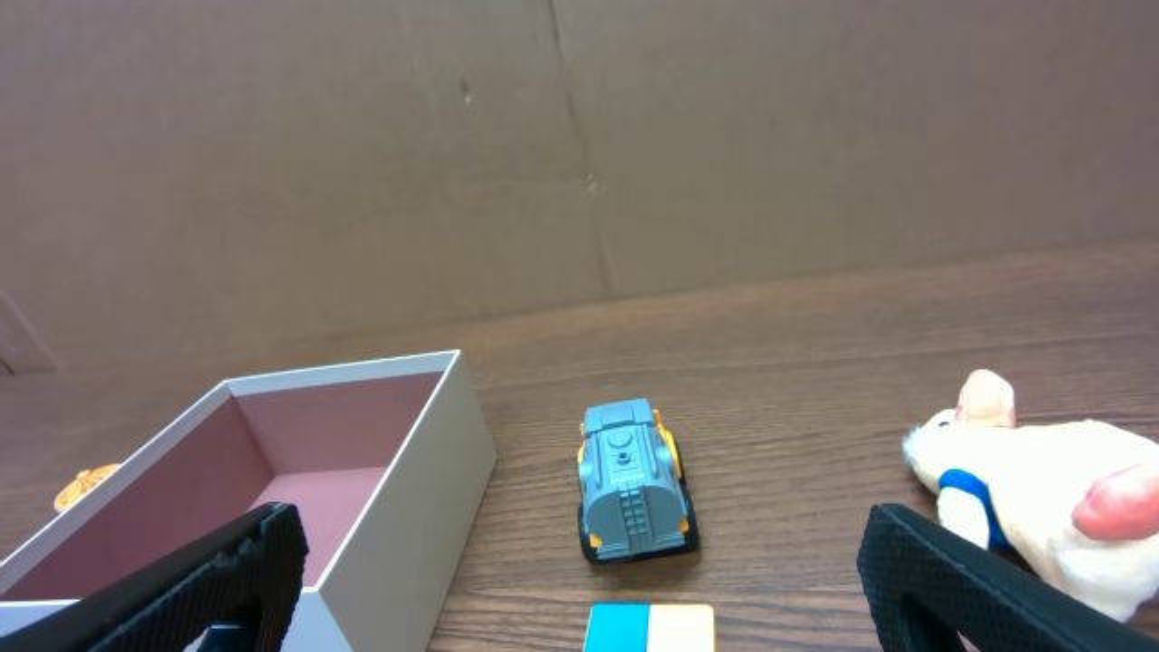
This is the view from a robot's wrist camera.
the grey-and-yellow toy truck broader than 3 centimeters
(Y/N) Y
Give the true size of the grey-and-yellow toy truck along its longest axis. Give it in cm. 8.3
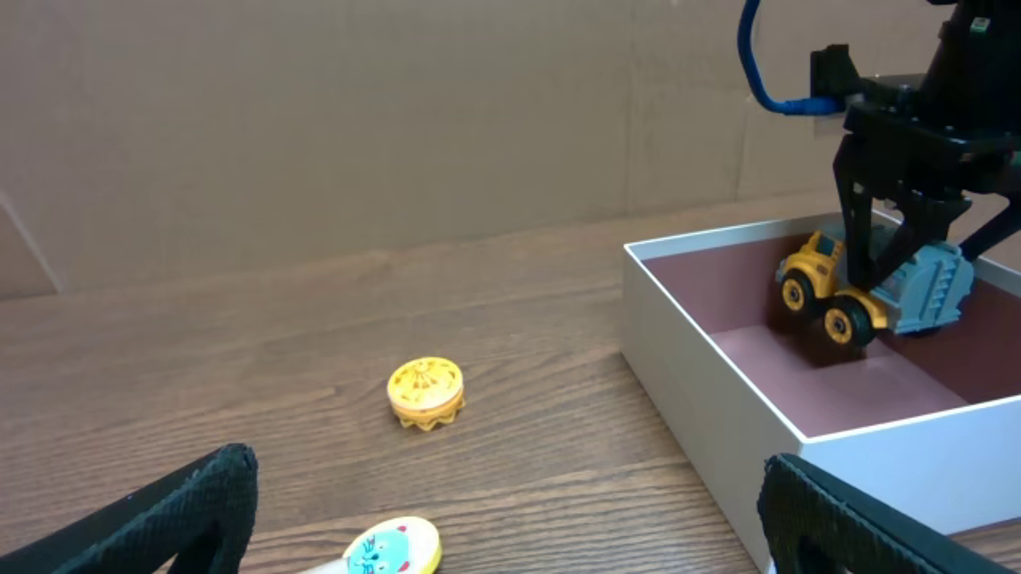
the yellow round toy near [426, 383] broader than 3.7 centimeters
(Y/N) Y
